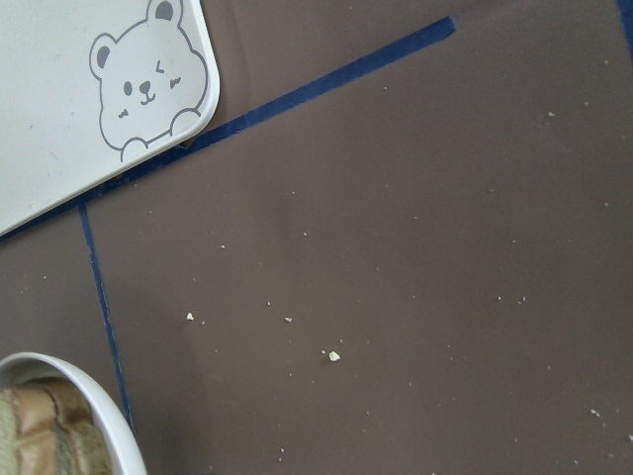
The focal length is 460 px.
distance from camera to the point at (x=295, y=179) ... 29 cm
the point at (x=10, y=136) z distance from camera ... 43 cm
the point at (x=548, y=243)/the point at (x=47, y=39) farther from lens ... the point at (x=47, y=39)
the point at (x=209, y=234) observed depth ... 33 cm
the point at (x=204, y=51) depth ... 31 cm
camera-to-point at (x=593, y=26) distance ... 21 cm
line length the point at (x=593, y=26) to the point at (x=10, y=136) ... 47 cm
